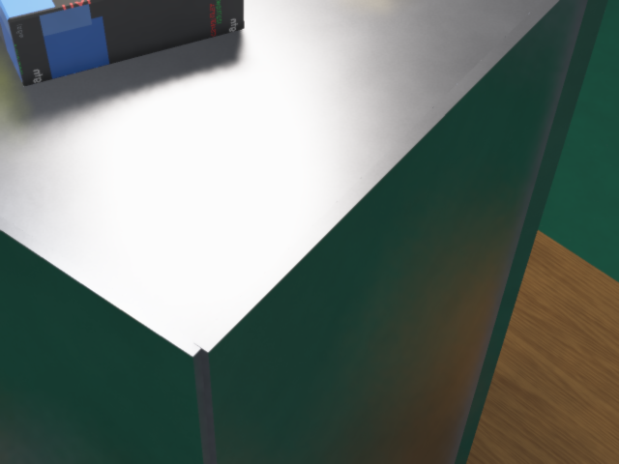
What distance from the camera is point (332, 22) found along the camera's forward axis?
1.260 feet

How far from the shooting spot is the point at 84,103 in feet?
1.13

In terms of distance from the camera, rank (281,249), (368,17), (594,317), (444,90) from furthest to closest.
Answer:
1. (594,317)
2. (368,17)
3. (444,90)
4. (281,249)

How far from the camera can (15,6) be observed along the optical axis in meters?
0.33

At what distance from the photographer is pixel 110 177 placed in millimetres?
320

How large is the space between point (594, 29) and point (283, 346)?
0.24 metres

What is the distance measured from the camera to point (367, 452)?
489mm

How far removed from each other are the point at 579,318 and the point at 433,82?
2.712ft

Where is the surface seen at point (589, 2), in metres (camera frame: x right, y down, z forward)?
(0.130, -0.107, 0.442)

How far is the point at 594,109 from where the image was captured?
2.40 metres

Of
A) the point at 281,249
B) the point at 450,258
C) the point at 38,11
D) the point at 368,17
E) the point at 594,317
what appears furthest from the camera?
the point at 594,317

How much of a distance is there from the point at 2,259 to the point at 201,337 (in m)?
0.09

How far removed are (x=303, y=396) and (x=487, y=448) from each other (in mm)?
689

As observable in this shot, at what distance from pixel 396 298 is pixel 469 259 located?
8.9cm

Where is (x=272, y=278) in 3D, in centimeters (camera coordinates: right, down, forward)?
(-1.1, 1.4, 29.1)

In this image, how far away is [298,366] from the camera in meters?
0.34

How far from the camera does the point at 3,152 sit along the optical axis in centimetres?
32.6

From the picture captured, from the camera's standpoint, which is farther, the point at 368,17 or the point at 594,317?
the point at 594,317

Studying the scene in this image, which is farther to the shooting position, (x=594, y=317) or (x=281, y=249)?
(x=594, y=317)

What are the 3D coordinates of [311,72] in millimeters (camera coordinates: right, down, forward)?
(1, -60, 361)

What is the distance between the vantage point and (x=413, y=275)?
40.9 cm

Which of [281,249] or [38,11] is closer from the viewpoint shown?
[281,249]
